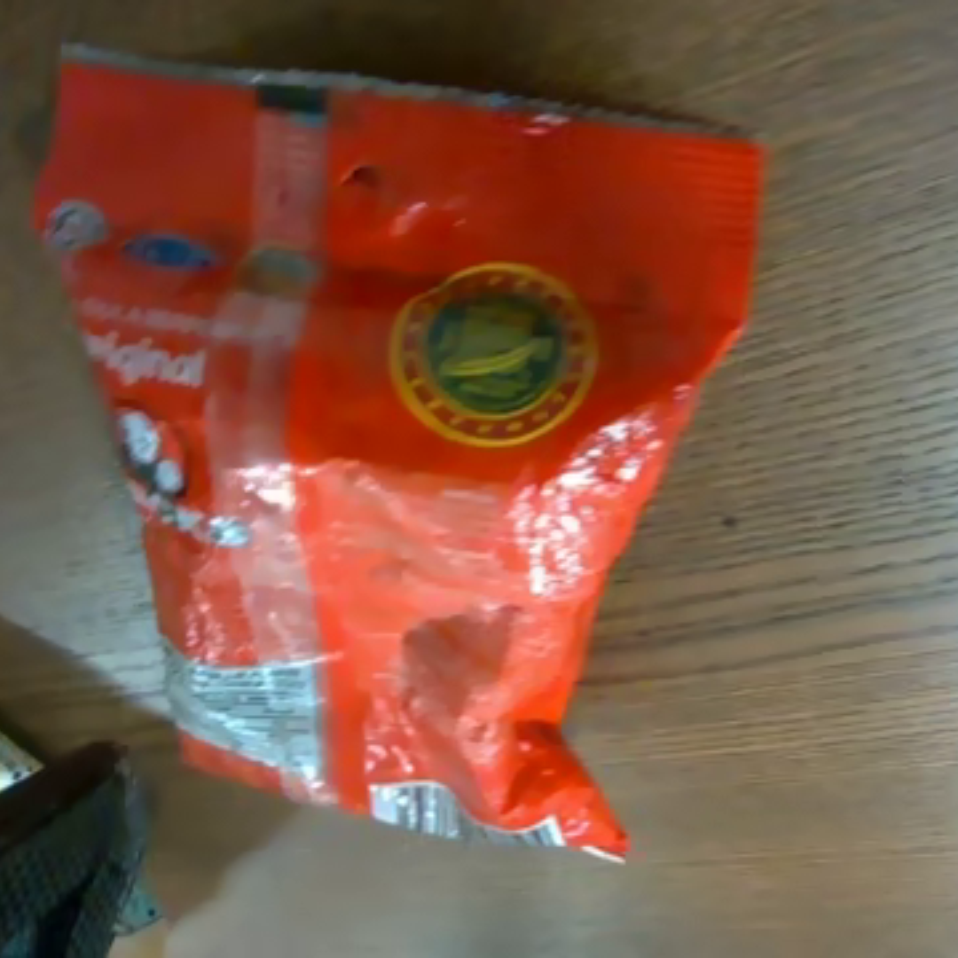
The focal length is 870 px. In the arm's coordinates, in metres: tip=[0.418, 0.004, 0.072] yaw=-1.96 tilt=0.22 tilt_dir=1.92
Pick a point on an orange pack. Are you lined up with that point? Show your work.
Orange pack: at (411, 278)
Spot straight below the gripper: (605, 537)
Error right in the picture ≈ -0.031 m
Error up in the picture ≈ 0.036 m
Picture right, in the arm's axes = (cos(yaw), sin(yaw)) = (cos(-1.96), sin(-1.96)) = (-0.379, -0.925)
Picture up, in the arm's axes = (-sin(yaw), cos(yaw)) = (0.925, -0.379)
Move = error right · picture right + error up · picture up = -0.031 · (-0.379, -0.925) + 0.036 · (0.925, -0.379) = (0.045, 0.015) m
Goal = tip + move = (0.418, 0.004) + (0.045, 0.015) = (0.463, 0.019) m
Length of the move = √(0.045² + 0.015²) = 0.047 m
Lined up (within 0.02 m)? 0.047 ≥ 0.02, so no
